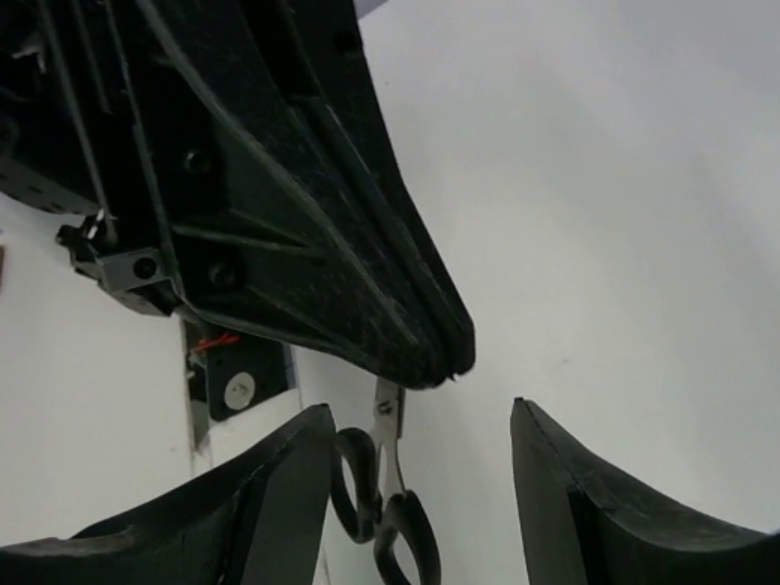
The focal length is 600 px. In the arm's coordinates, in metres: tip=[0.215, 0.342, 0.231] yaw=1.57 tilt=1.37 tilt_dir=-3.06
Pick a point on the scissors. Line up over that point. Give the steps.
Scissors: pixel (384, 516)
Where the gripper would land: (421, 414)
Offset right in the picture: about -0.026 m
Offset up in the picture: about -0.018 m
Picture right, in the arm's axes = (cos(yaw), sin(yaw)) = (cos(1.57), sin(1.57)) = (0.001, 1.000)
Picture up, in the arm's axes = (-sin(yaw), cos(yaw)) = (-1.000, 0.001)
Move = offset right * picture right + offset up * picture up = -0.026 * (0.001, 1.000) + (-0.018) * (-1.000, 0.001) = (0.018, -0.026) m
Target = tip + move = (0.215, 0.342) + (0.018, -0.026) = (0.233, 0.316) m
Distance to move = sqrt(0.018^2 + (-0.026)^2) = 0.032 m
Lined up to begin with (within 0.02 m)? 0.032 >= 0.02, so no
